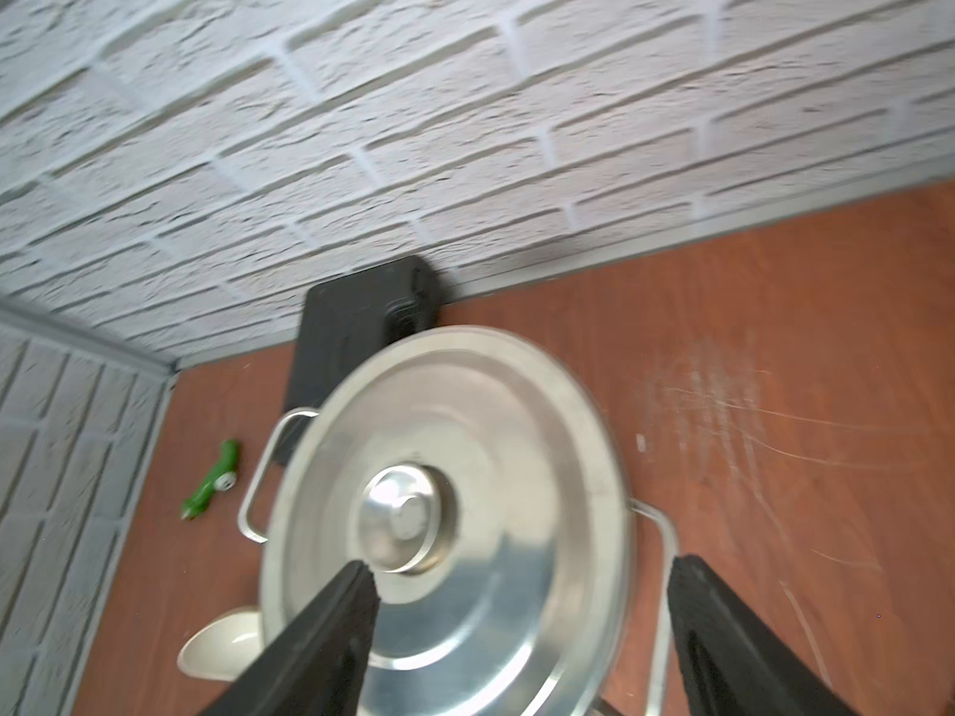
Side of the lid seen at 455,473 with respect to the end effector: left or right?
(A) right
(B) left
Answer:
(B) left
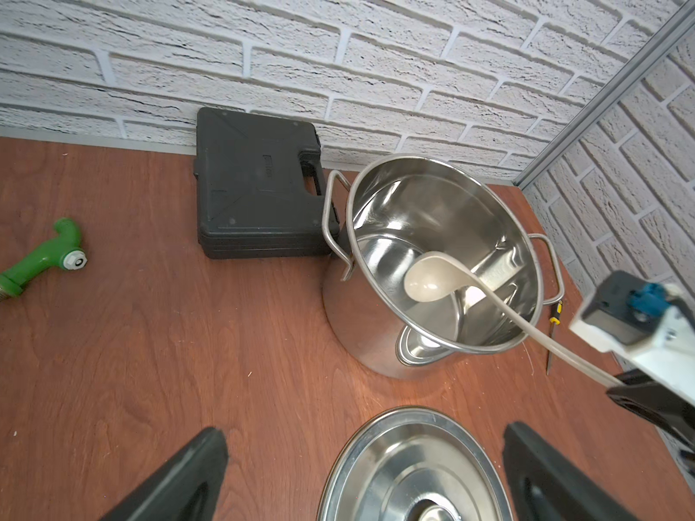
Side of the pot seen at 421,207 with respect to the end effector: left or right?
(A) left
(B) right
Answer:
(B) right
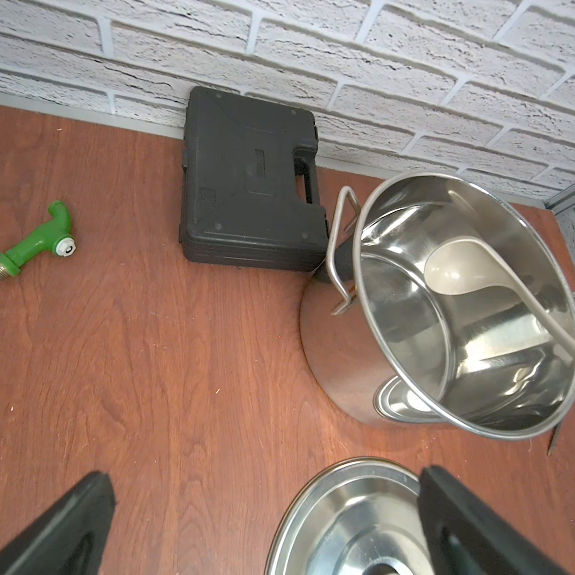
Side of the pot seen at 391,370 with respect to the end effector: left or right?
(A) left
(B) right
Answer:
(B) right
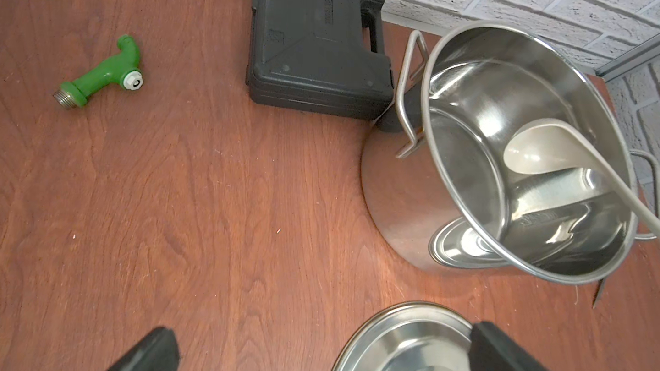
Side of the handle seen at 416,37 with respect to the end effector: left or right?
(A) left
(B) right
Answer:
(B) right
